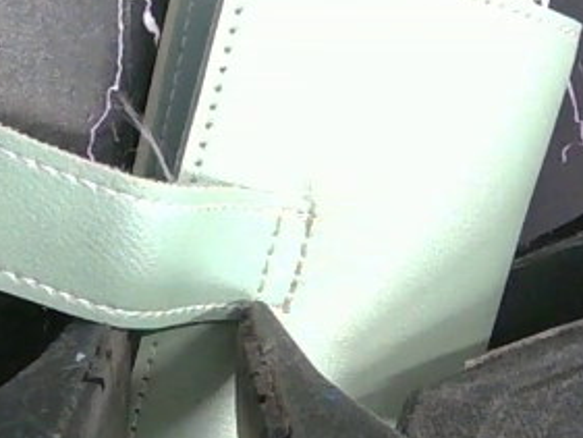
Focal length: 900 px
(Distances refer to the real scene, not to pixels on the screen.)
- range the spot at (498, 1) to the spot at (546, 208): 84 mm
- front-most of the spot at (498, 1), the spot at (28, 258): the spot at (28, 258)
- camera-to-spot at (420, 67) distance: 152 mm
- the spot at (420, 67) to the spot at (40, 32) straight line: 62 mm
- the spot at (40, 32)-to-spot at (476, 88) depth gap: 26 mm
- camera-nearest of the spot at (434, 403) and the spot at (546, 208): the spot at (434, 403)
